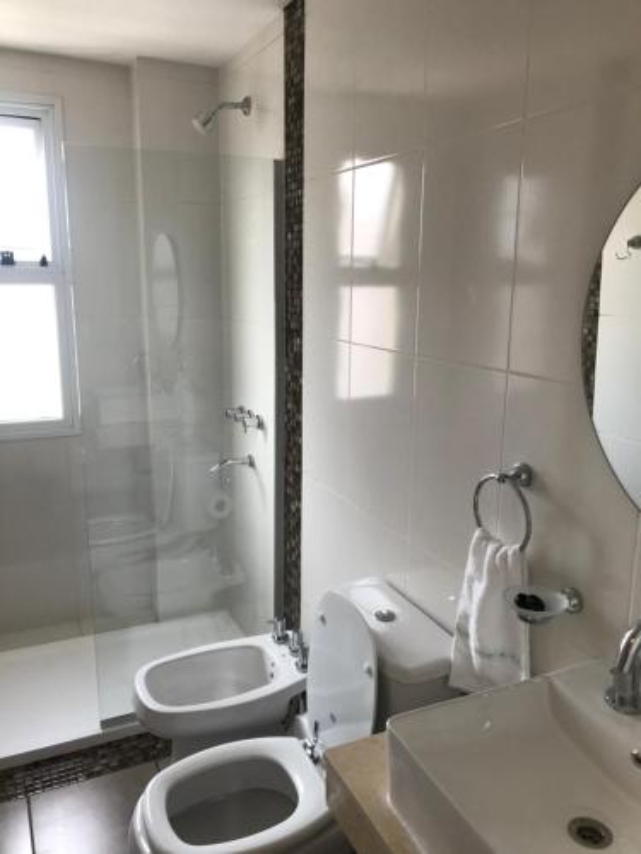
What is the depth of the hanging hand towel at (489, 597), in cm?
134.5
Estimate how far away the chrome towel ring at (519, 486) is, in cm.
133.0
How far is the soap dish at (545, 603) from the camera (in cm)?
122.1
